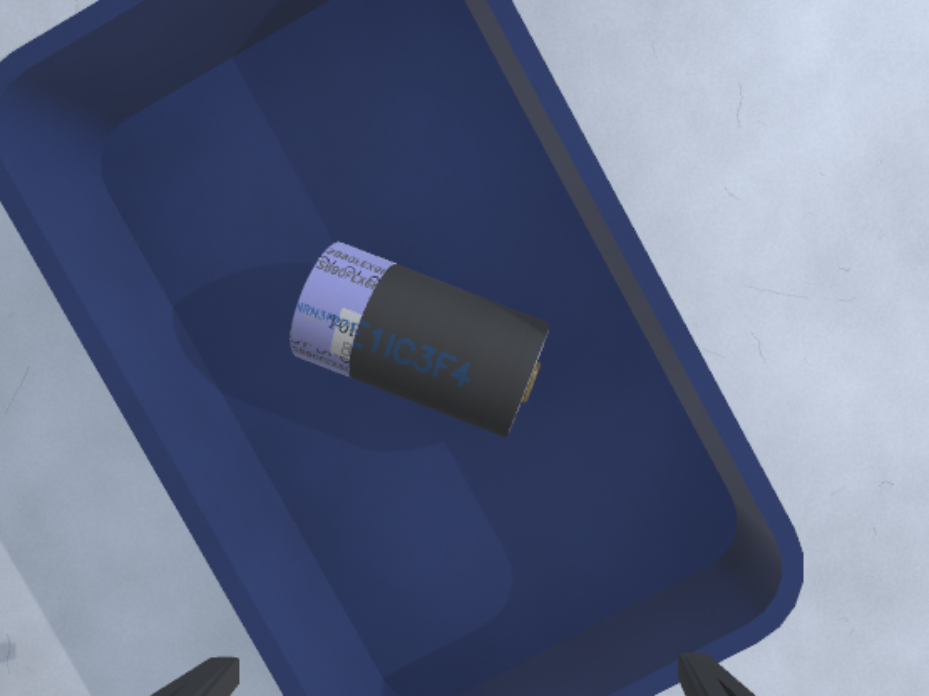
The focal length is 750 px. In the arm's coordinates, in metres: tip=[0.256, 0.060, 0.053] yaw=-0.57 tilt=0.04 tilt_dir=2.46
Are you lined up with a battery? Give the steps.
Battery: pixel (417, 337)
Spot straight below the gripper: (502, 501)
Offset right in the picture ≈ -0.018 m
Offset up in the picture ≈ 0.050 m
Picture right, in the arm's axes = (cos(yaw), sin(yaw)) = (cos(-0.57), sin(-0.57)) = (0.842, -0.540)
Picture up, in the arm's axes = (-sin(yaw), cos(yaw)) = (0.540, 0.842)
Move = offset right · picture right + offset up · picture up = -0.018 · (0.842, -0.540) + 0.050 · (0.540, 0.842) = (0.012, 0.052) m
Target = tip + move = (0.256, 0.060) + (0.012, 0.052) = (0.268, 0.112) m
Length of the move = √(0.012² + 0.052²) = 0.053 m
Lined up (within 0.02 m)? 0.053 ≥ 0.02, so no
